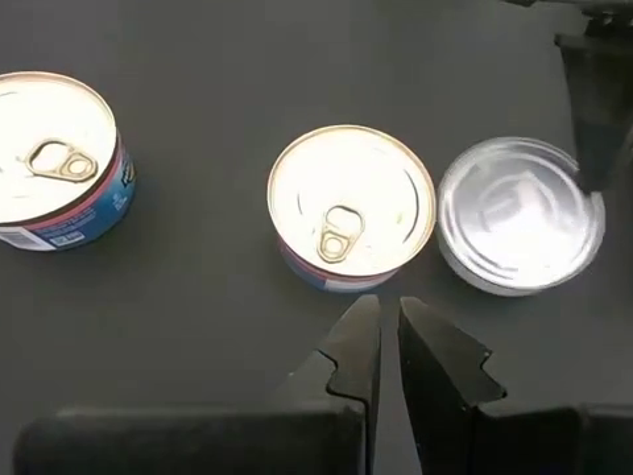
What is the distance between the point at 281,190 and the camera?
20.6 centimetres

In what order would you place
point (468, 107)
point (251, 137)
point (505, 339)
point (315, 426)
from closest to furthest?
1. point (315, 426)
2. point (505, 339)
3. point (251, 137)
4. point (468, 107)

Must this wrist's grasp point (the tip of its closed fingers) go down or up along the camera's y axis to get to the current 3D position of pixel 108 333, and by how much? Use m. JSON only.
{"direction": "down", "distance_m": 0.029}

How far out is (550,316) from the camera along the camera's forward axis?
0.24 meters

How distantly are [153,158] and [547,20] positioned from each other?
33.5cm

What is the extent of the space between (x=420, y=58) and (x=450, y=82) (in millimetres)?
30

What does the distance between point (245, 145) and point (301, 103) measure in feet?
0.16

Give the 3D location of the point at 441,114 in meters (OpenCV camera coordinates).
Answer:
(0.088, -0.087, 0.296)

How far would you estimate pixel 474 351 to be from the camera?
74 mm

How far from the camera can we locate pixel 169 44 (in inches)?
11.93

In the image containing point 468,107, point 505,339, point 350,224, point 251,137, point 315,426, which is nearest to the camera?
point 315,426

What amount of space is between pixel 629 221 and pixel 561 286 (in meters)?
0.08

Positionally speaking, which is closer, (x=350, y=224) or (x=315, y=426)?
(x=315, y=426)

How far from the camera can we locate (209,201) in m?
0.26

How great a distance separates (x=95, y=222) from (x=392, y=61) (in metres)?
0.23

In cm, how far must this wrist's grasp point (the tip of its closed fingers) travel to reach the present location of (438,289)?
14.5

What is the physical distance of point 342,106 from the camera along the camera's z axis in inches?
11.49

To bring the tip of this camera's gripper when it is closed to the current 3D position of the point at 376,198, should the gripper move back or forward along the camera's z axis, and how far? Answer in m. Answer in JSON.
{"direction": "forward", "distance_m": 0.082}

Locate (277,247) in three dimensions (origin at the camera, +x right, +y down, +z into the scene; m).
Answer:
(-0.022, 0.006, 0.247)

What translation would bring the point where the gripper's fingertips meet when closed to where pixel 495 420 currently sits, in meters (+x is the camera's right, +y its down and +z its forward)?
(0.003, 0.004, -0.055)

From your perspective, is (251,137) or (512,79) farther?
(512,79)

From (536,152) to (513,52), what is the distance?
0.15 m

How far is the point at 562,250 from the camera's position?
21.7 cm

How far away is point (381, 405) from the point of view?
21.6 cm

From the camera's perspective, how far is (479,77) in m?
0.31

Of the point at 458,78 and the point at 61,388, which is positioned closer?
the point at 61,388

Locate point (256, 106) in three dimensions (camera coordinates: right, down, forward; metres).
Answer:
(-0.039, -0.087, 0.287)
